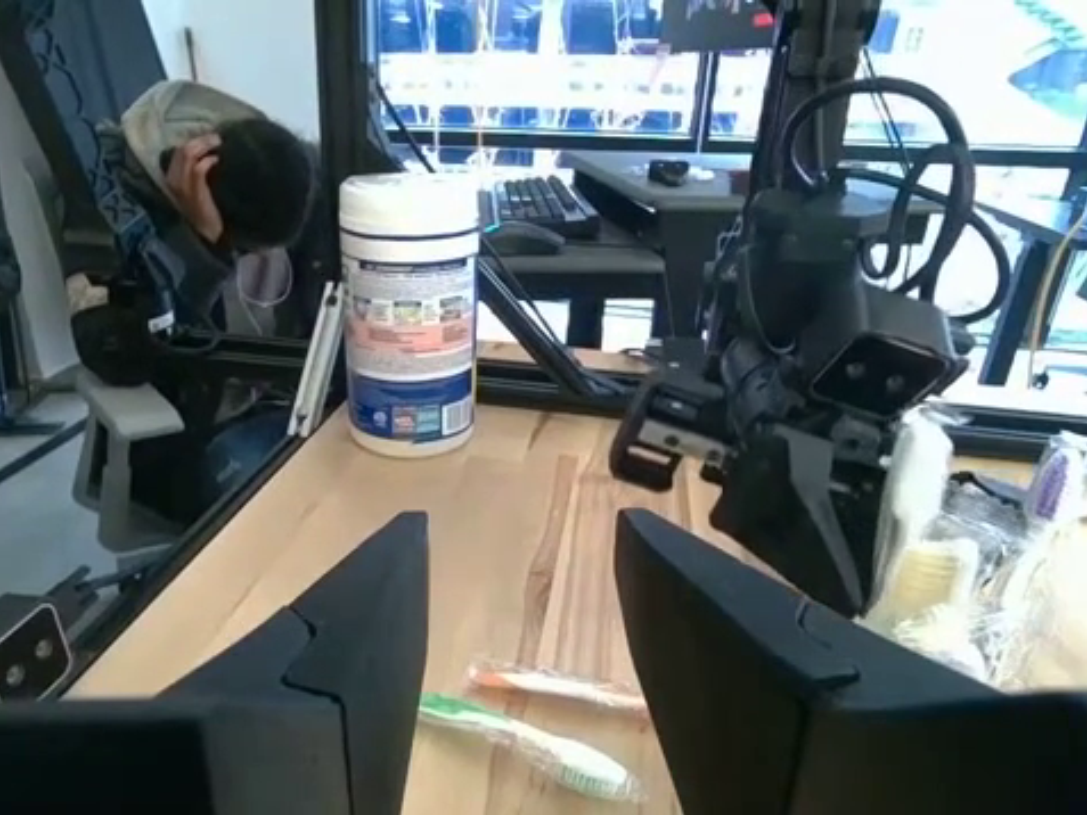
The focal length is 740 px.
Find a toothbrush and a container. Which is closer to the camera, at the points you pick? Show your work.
Toothbrush: pixel (577, 766), depth ~ 31.9 cm
Container: pixel (406, 212), depth ~ 52.7 cm
Depths: 31.9 < 52.7
Answer: toothbrush
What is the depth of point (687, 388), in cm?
31.4
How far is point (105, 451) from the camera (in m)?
1.242
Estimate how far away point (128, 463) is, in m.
1.190
